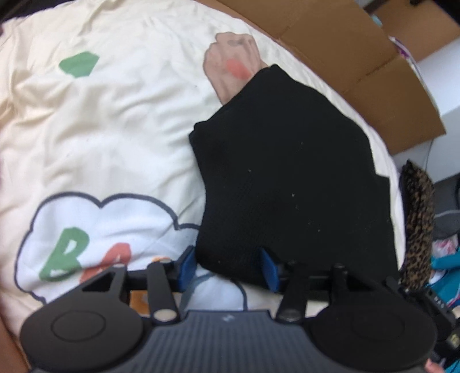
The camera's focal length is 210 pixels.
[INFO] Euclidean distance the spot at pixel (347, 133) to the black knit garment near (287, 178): 16 centimeters.
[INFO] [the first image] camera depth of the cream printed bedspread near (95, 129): 15 centimeters.
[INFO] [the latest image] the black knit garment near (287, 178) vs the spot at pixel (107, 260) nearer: The spot at pixel (107, 260).
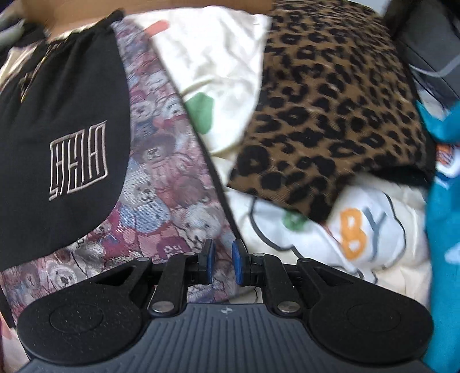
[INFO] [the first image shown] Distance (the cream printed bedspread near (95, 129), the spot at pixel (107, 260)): 10 centimeters.
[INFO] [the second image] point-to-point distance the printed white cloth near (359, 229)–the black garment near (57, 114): 38 centimeters.
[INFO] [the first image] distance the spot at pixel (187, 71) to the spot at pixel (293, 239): 21 centimeters.
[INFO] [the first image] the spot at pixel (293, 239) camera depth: 18 centimeters.
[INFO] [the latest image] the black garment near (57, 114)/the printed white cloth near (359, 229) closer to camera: The printed white cloth.
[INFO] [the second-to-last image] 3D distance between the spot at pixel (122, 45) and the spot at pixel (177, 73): 8 centimeters.
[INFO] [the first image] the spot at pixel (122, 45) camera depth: 18 centimeters.
